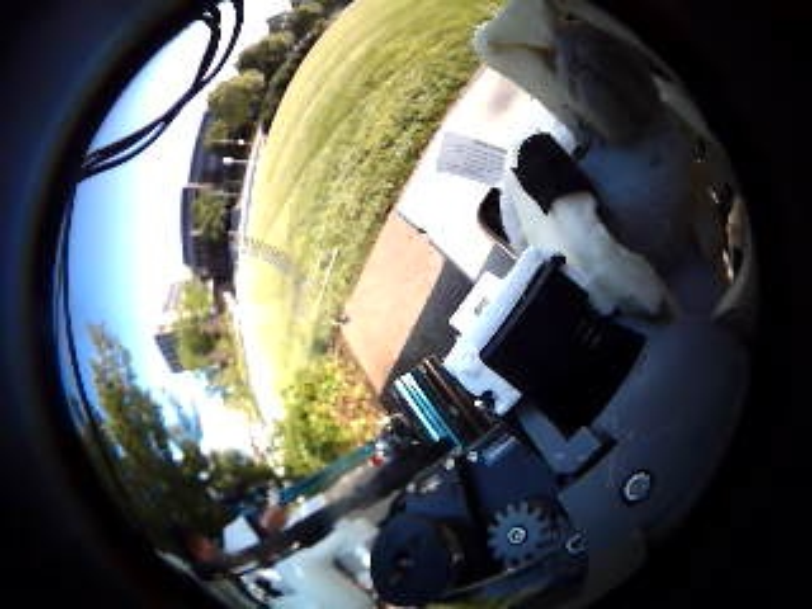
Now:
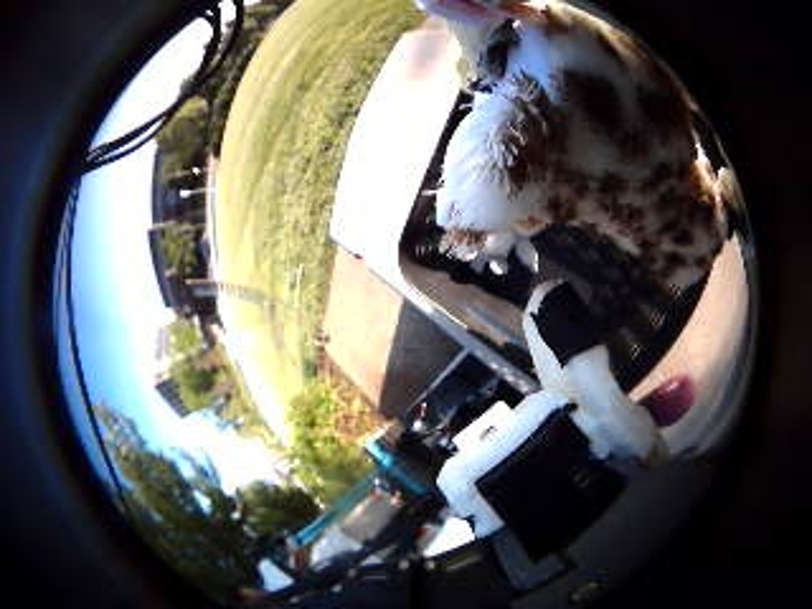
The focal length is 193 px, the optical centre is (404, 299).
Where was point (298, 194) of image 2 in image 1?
[349, 181]
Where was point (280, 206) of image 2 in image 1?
[328, 189]
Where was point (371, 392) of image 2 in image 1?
[376, 378]
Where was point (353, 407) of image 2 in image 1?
[355, 391]
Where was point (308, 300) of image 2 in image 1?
[336, 280]
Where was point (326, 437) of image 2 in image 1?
[321, 413]
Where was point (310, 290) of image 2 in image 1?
[342, 270]
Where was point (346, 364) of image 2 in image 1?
[358, 347]
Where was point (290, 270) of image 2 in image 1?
[325, 249]
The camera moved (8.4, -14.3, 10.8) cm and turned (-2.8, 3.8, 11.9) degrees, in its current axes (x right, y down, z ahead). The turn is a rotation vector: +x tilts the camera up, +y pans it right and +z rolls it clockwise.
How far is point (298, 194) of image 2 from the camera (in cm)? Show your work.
Same point in image 1: (349, 181)
Lens distortion: too large to triangulate
Depth ≈ 148.7 cm
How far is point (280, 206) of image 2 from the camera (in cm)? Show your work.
Same point in image 1: (328, 189)
Lens distortion: too large to triangulate
Depth ≈ 177.1 cm
